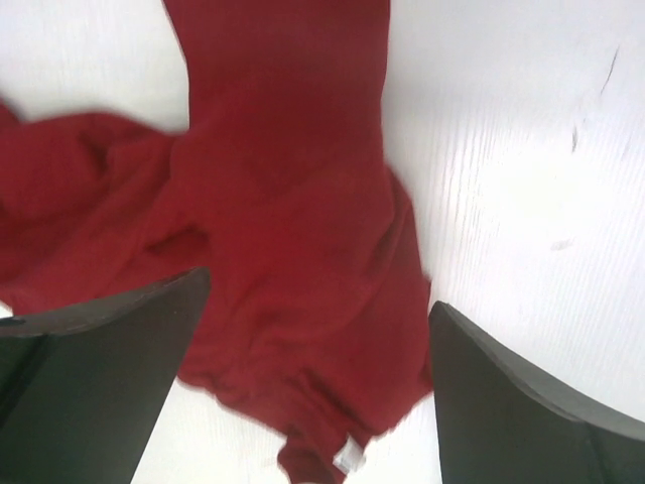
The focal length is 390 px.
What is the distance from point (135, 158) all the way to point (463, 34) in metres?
0.225

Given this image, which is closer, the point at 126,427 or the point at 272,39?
the point at 126,427

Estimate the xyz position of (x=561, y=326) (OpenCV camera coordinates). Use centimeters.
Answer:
(17.1, 5.7, 28.0)

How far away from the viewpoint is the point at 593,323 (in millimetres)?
276

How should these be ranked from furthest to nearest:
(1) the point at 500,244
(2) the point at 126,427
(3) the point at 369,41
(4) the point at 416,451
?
(4) the point at 416,451 > (1) the point at 500,244 > (3) the point at 369,41 > (2) the point at 126,427

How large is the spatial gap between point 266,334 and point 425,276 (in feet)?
0.410

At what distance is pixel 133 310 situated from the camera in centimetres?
9.7

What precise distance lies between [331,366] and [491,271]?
0.136m

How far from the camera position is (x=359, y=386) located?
0.985 feet

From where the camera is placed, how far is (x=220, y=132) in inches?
10.00

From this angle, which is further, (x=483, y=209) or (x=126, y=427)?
(x=483, y=209)

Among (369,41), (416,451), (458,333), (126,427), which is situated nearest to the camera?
(126,427)

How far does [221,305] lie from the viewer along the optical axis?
0.298 meters

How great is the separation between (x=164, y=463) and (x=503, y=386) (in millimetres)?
407

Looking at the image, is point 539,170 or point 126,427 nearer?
point 126,427

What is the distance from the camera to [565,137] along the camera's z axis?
23.7 cm

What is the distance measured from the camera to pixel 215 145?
0.839ft

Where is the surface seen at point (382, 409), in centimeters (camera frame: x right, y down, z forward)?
(4.6, 12.6, 30.4)

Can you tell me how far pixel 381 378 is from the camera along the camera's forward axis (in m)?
0.294

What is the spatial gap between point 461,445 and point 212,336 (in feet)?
0.790

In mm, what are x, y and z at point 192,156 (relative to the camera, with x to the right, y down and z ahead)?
(-86, -60, 259)

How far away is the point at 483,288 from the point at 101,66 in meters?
0.303

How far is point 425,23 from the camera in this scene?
22.6 cm
